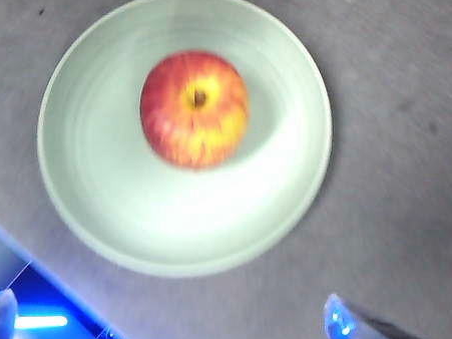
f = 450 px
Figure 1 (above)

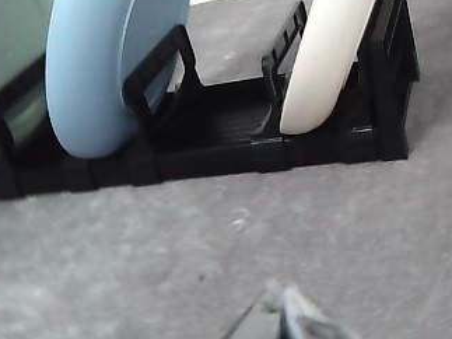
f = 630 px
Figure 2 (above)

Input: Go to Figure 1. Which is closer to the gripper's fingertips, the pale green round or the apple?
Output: the apple
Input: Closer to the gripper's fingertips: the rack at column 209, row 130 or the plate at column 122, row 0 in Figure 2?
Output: the plate
